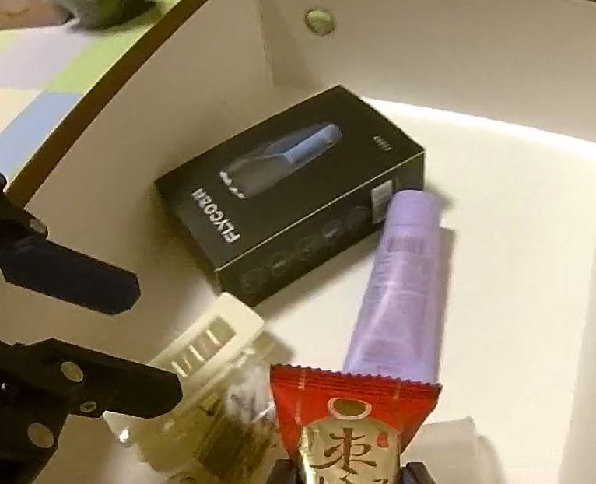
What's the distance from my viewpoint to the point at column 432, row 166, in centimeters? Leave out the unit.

35.6

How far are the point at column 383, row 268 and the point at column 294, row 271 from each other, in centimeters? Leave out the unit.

5.0

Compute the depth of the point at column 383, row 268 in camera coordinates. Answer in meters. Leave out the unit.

0.287

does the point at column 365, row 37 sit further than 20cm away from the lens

yep

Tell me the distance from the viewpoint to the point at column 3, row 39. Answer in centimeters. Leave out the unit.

61.4

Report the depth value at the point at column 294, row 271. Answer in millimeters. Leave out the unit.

309

